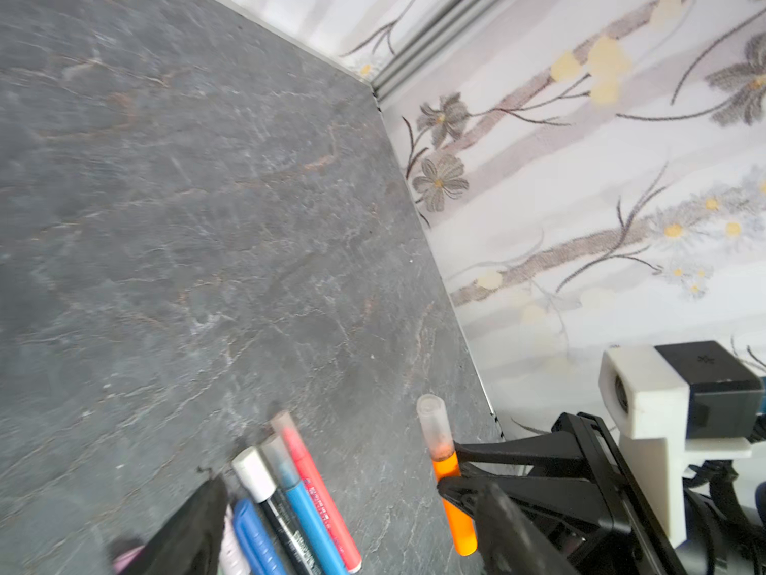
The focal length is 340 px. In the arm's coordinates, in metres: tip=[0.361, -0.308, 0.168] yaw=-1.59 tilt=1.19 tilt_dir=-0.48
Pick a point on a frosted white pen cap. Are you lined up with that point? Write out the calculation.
Frosted white pen cap: at (250, 466)
Spot straight below the gripper: (132, 506)
Offset right in the picture: about 0.063 m
Offset up in the picture: about 0.021 m
Picture right, in the arm's axes = (cos(yaw), sin(yaw)) = (cos(-1.59), sin(-1.59)) = (-0.019, -1.000)
Picture up, in the arm's axes = (-sin(yaw), cos(yaw)) = (1.000, -0.019)
Move = offset right * picture right + offset up * picture up = 0.063 * (-0.019, -1.000) + 0.021 * (1.000, -0.019) = (0.020, -0.063) m
Target = tip + move = (0.361, -0.308) + (0.020, -0.063) = (0.381, -0.371) m
Length of the move = sqrt(0.020^2 + (-0.063)^2) = 0.066 m
Lined up (within 0.02 m)? 0.066 >= 0.02, so no
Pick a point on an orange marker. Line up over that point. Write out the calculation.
Orange marker: at (432, 413)
Spot straight below the gripper: (132, 506)
Offset right in the picture: about 0.094 m
Offset up in the picture: about 0.040 m
Picture right, in the arm's axes = (cos(yaw), sin(yaw)) = (cos(-1.59), sin(-1.59)) = (-0.019, -1.000)
Picture up, in the arm's axes = (-sin(yaw), cos(yaw)) = (1.000, -0.019)
Move = offset right * picture right + offset up * picture up = 0.094 * (-0.019, -1.000) + 0.040 * (1.000, -0.019) = (0.038, -0.095) m
Target = tip + move = (0.361, -0.308) + (0.038, -0.095) = (0.399, -0.403) m
Length of the move = sqrt(0.038^2 + (-0.095)^2) = 0.102 m
Lined up before moving (within 0.02 m)? 0.102 >= 0.02, so no
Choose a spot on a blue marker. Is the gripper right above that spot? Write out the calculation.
Blue marker: at (273, 447)
Spot straight below the gripper: (132, 506)
Offset right in the picture: about 0.080 m
Offset up in the picture: about 0.035 m
Picture right, in the arm's axes = (cos(yaw), sin(yaw)) = (cos(-1.59), sin(-1.59)) = (-0.019, -1.000)
Picture up, in the arm's axes = (-sin(yaw), cos(yaw)) = (1.000, -0.019)
Move = offset right * picture right + offset up * picture up = 0.080 * (-0.019, -1.000) + 0.035 * (1.000, -0.019) = (0.033, -0.081) m
Target = tip + move = (0.361, -0.308) + (0.033, -0.081) = (0.394, -0.389) m
Length of the move = sqrt(0.033^2 + (-0.081)^2) = 0.087 m
Lined up (within 0.02 m)? 0.087 >= 0.02, so no
